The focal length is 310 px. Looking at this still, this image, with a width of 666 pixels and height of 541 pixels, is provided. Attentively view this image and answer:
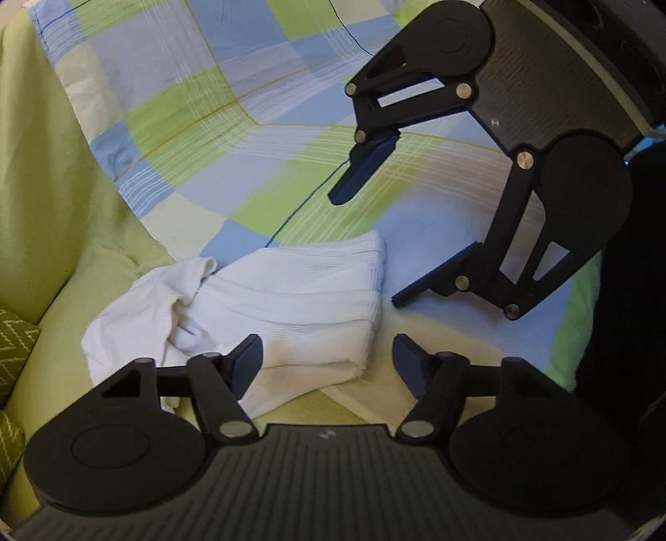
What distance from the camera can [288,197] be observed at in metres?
0.289

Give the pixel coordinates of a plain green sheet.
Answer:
(54, 208)

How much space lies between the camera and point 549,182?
0.335ft

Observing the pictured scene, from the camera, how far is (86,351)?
222 millimetres

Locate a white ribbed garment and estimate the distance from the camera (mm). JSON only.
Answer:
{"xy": [291, 300], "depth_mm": 214}

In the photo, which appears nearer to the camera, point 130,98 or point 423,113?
point 423,113

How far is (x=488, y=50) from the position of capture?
0.330 ft

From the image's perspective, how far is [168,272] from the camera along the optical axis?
0.254 metres

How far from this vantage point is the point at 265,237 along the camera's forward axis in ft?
0.873

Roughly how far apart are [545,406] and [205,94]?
513 millimetres

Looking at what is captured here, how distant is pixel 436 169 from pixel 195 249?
9.56 inches

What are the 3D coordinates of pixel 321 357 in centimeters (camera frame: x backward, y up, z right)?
(-18.3, -5.5, -0.4)

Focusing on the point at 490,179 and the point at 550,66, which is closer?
the point at 550,66

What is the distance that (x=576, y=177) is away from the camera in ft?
0.306

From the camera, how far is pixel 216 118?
42.0 centimetres

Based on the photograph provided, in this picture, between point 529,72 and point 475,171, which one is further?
point 475,171

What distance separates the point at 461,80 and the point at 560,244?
86 mm

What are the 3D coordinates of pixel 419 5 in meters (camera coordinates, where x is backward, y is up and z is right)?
(-0.580, 0.688, 0.243)

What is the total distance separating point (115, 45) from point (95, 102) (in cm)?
9.1
